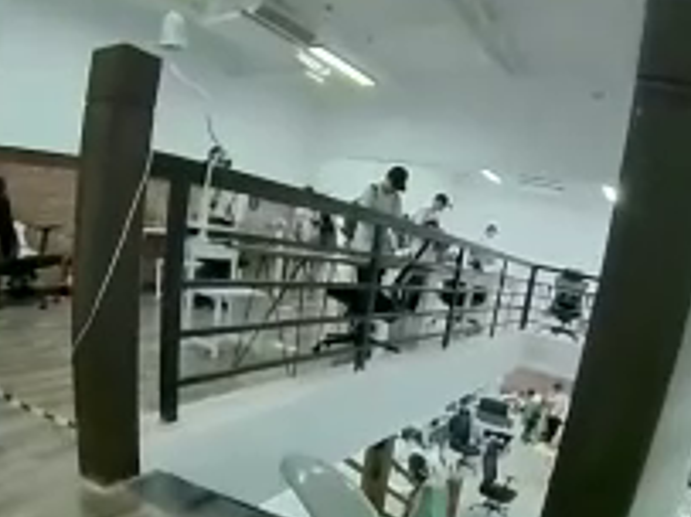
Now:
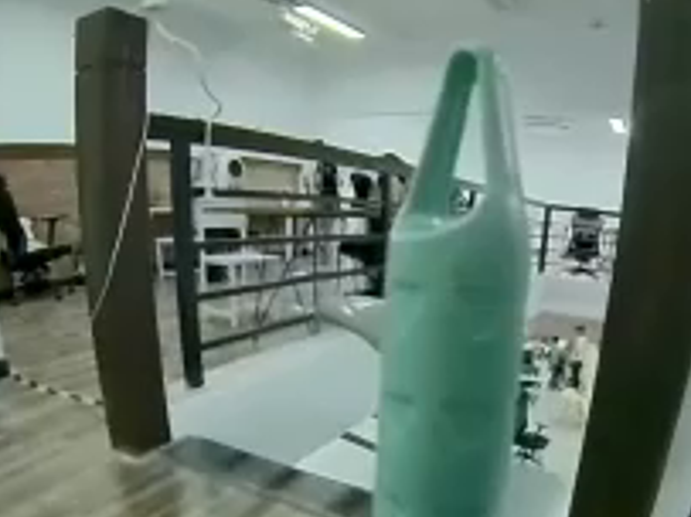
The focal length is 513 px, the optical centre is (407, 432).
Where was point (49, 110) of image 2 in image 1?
[57, 119]
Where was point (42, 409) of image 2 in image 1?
[15, 425]
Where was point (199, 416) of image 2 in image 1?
[169, 451]
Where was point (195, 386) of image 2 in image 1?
[169, 419]
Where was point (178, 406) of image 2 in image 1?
[150, 438]
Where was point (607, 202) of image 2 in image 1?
[591, 269]
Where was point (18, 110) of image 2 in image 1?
[27, 115]
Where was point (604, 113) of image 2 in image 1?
[597, 181]
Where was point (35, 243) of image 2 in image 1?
[27, 249]
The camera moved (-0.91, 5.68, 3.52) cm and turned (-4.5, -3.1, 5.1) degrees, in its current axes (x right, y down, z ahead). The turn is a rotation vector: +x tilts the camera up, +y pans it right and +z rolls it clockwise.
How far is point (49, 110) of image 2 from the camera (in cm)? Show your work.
In image 1: (57, 119)
Lens distortion: too large to triangulate
Depth by eye ≈ 367.3 cm
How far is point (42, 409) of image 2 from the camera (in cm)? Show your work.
In image 1: (15, 425)
Lens distortion: too large to triangulate
Depth by eye ≈ 182.3 cm
